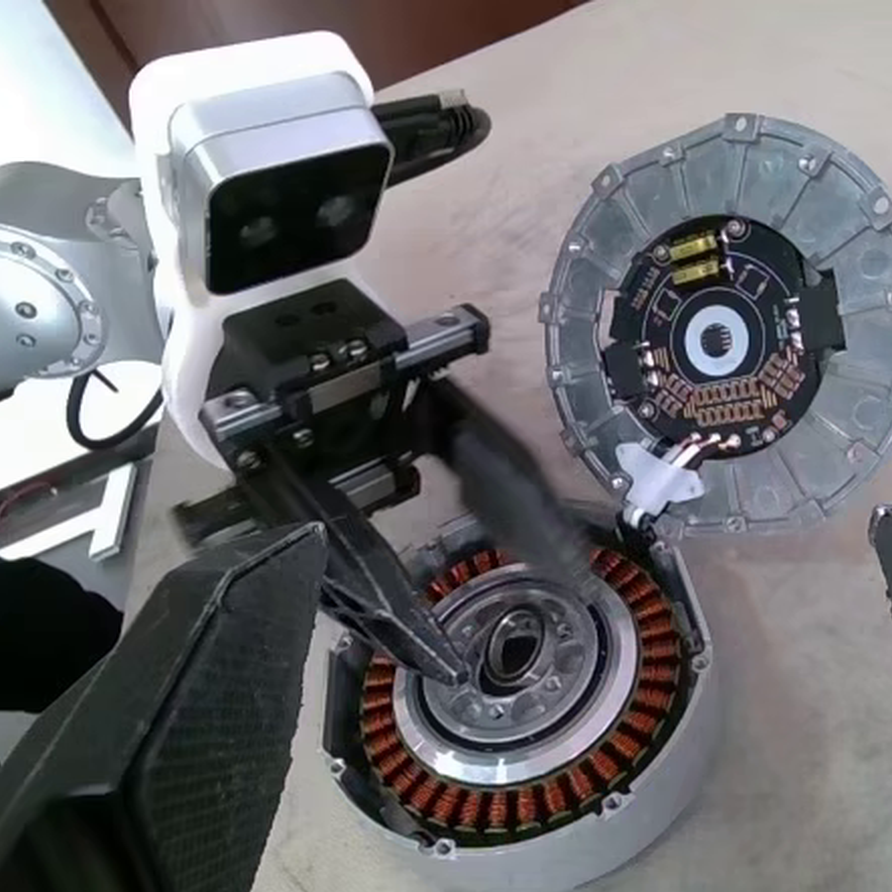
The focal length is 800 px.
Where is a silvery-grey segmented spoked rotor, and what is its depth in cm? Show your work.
Position in the image: (735, 303)
Opposite edges: (712, 126), (764, 530)
Apparent span = √((764 - 712)² + (530 - 126)²) = 407 px
Real span ≈ 8.6 cm
Depth = focal length × real span / apparent span = 800 × 8.6 / 407 = 16.9 cm
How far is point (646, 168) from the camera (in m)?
0.173
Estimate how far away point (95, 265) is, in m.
0.241
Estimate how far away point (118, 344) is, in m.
0.258
